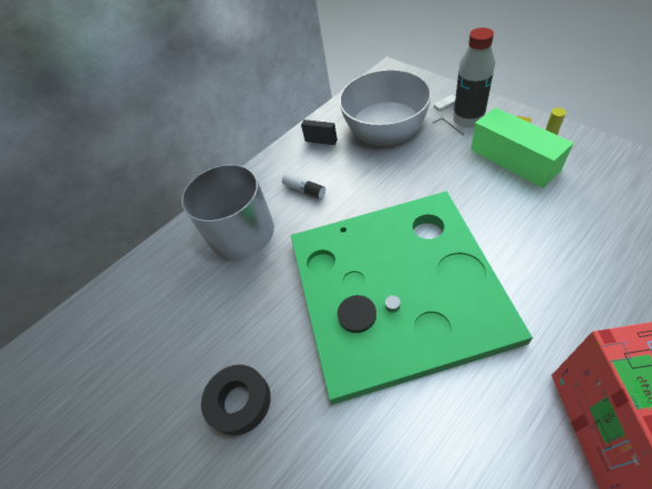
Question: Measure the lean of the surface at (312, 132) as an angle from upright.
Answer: 1°.

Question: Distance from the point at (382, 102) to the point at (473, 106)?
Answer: 16 centimetres.

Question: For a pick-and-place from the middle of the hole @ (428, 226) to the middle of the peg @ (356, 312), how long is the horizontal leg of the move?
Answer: 15 centimetres.

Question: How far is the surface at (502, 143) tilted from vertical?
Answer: 1°.

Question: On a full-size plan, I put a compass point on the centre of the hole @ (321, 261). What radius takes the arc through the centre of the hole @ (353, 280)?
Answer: 5 centimetres.

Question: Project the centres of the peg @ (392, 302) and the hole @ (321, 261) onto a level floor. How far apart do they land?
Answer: 11 centimetres.

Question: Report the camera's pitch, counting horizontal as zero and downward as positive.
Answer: 52°.

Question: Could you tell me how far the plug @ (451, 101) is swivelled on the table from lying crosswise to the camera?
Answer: 30°.

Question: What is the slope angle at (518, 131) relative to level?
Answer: 0°.

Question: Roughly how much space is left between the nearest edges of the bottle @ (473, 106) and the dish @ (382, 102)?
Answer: 4 centimetres.

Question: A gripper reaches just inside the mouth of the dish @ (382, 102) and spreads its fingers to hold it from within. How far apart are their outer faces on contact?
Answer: 13 centimetres.

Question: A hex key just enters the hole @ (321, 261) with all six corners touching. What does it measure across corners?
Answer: 4 centimetres.

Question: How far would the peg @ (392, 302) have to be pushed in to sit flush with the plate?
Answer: 1 centimetre.

